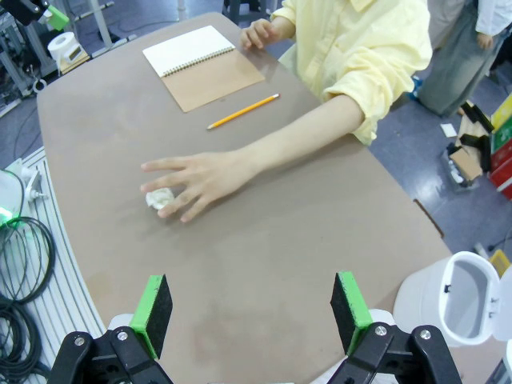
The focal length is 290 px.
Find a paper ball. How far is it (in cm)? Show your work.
Pixel: (158, 198)
Endpoints: (146, 203), (174, 195)
Apparent size = √((174 - 146)² + (203 - 195)²) = 29 px
Actual size ≈ 5.0 cm
Distance from the camera = focal length · actual size / apparent size = 290 · 5.0 / 29 = 50.0 cm
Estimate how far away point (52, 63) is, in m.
1.707
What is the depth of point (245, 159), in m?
0.454
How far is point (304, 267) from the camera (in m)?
0.462
